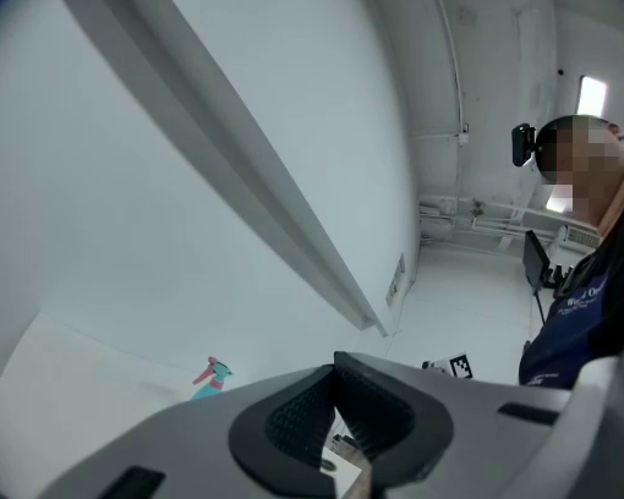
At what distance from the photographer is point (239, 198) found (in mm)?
596

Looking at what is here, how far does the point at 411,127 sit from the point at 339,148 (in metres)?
1.388

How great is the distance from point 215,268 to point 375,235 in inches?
35.60

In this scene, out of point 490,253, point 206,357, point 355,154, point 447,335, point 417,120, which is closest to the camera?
point 206,357

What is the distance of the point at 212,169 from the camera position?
0.511 meters

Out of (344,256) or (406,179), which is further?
(406,179)

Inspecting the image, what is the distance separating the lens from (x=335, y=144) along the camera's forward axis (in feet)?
2.218

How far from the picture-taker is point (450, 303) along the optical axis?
6.355 feet

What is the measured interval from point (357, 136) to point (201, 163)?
0.675 metres

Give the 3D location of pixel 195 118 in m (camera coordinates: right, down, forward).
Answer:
(-0.341, -0.381, 0.433)

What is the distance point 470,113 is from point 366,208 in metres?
1.588

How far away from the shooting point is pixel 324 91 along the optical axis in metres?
0.575

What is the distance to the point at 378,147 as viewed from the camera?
97.4cm

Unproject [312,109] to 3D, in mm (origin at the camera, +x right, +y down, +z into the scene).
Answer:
(-7, -477, 551)

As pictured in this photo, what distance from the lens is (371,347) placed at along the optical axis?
70.42 inches

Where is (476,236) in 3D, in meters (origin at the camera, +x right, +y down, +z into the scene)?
(2.411, -0.231, 2.122)

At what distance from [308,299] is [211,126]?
2.809 ft

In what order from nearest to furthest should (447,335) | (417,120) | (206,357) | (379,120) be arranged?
(206,357), (379,120), (417,120), (447,335)

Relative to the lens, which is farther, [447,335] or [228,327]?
[447,335]

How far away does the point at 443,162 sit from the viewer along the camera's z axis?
1564 millimetres

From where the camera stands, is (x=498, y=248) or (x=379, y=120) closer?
(x=379, y=120)

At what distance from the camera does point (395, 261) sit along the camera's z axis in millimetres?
1621

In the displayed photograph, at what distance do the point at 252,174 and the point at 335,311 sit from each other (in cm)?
98.8
